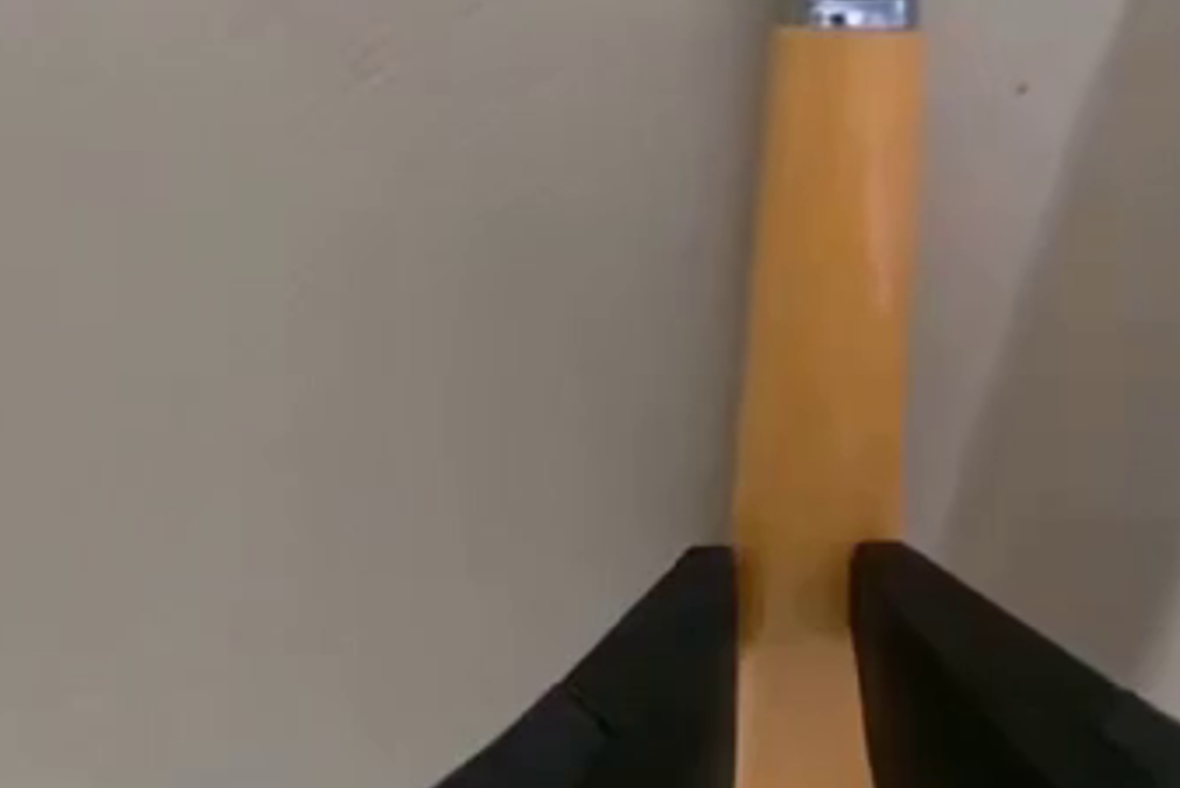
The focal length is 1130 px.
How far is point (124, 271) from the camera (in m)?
0.10
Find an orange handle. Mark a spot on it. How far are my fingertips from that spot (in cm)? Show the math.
Where the fingertips would meet: at (792, 584), depth ≈ 10.9 cm
Orange handle: at (835, 229), depth ≈ 10.2 cm
Forward = object depth − fingertip depth = 10.2 − 10.9 = -0.7 cm
Right of the fingertips ≈ 0.3 cm
Down from the fingertips ≈ -3.3 cm
Distance = √(forward² + right² + down²) = √((-0.7)² + 0.3² + (-3.3)²) = 3.4 cm
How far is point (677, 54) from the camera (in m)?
0.10
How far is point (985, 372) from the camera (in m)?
0.12
